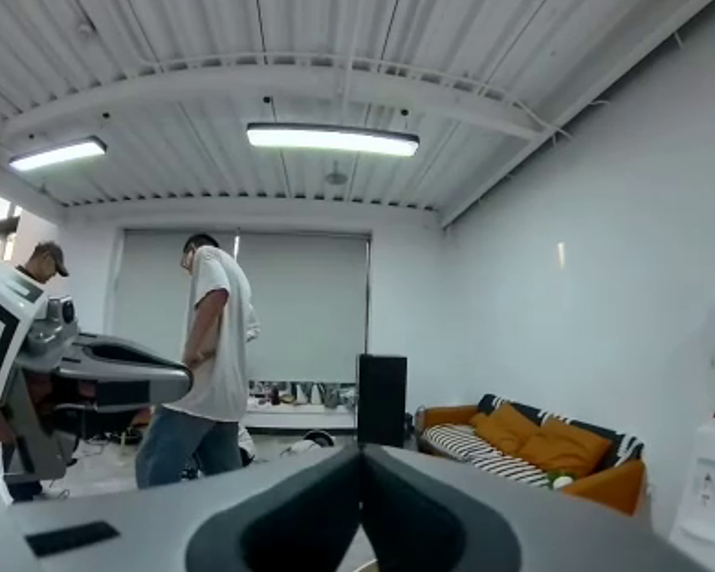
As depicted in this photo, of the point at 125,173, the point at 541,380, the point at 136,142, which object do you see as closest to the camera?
the point at 541,380

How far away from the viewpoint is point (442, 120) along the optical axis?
210.6 cm

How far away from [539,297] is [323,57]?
2.419 m

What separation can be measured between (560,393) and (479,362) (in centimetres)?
117.3

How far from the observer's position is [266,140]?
72.92 inches

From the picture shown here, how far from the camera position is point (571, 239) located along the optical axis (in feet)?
5.753

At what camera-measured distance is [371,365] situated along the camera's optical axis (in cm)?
224.1

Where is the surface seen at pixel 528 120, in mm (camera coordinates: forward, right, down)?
(1830, 1337, -1340)

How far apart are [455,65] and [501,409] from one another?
2716 millimetres

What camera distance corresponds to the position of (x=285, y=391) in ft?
10.966

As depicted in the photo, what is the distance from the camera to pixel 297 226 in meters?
3.632

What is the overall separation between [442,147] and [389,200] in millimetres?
1247

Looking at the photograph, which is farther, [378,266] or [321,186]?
[378,266]

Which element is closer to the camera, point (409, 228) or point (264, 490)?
point (264, 490)

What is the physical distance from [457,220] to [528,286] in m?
1.692

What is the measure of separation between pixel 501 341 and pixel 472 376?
2.194ft

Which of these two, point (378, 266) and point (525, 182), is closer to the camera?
point (525, 182)

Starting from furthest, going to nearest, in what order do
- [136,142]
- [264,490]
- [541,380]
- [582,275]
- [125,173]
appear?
[125,173] > [136,142] > [541,380] > [582,275] > [264,490]

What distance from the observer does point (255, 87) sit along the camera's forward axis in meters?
1.577

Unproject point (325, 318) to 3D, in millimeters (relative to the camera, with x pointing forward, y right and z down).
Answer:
(3635, -427, 424)

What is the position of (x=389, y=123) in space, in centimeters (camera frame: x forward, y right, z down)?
(220.7, 26.8, -139.3)

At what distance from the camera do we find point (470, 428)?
229.3 cm

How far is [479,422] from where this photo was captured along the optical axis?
225.1 cm
